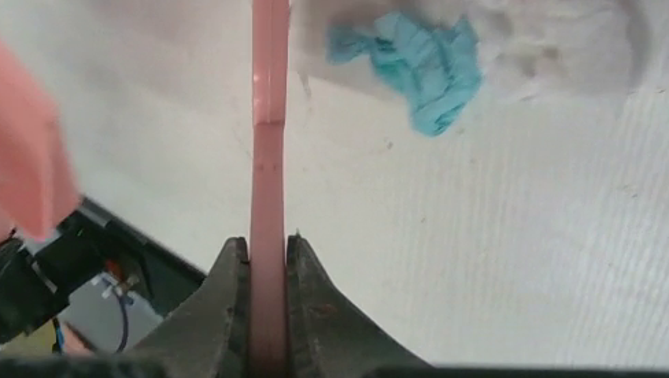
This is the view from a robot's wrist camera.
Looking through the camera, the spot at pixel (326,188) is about 35.7 cm away.
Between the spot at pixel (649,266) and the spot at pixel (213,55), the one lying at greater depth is the spot at pixel (213,55).
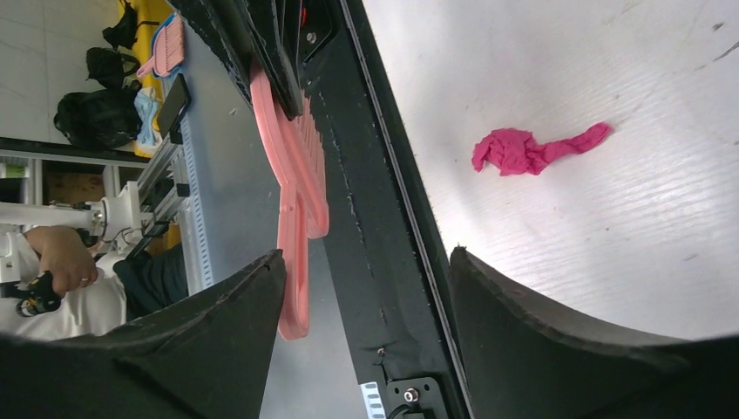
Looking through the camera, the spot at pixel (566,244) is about 28.4 cm away.
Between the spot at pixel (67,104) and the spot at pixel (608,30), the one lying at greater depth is the spot at pixel (67,104).
